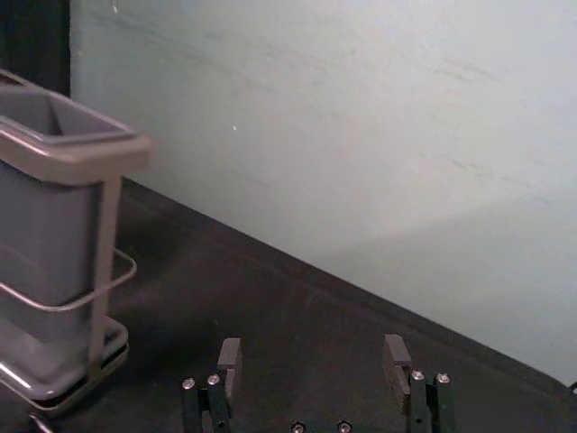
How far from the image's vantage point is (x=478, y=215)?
0.643 metres

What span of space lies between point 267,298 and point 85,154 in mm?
247

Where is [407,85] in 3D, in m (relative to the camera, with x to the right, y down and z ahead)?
(0.207, -0.228, 0.609)

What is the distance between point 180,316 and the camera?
30.2cm

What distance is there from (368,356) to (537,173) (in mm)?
480

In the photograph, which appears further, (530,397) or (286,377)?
(530,397)

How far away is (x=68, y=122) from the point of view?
19.2cm

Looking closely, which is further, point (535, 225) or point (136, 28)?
point (136, 28)

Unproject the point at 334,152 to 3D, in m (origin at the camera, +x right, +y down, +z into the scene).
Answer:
(0.089, -0.125, 0.689)

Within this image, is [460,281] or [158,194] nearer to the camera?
[158,194]

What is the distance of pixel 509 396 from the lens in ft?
1.098

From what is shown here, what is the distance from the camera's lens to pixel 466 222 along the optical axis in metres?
0.654

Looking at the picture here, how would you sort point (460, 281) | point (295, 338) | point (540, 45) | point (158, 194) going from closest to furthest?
1. point (295, 338)
2. point (158, 194)
3. point (540, 45)
4. point (460, 281)

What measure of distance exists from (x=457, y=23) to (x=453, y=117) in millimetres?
145

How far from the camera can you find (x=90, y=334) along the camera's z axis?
8.15 inches

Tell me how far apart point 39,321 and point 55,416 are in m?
0.059

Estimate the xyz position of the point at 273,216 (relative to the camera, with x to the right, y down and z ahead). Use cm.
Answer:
(-3.1, -0.1, 77.9)

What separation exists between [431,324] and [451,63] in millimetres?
428

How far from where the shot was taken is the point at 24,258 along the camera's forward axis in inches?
6.83

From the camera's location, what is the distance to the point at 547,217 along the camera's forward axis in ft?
1.999

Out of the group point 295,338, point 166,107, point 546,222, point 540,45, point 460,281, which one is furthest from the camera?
point 166,107

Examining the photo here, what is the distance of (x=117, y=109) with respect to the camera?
2.665ft

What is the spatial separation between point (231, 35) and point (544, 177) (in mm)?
613
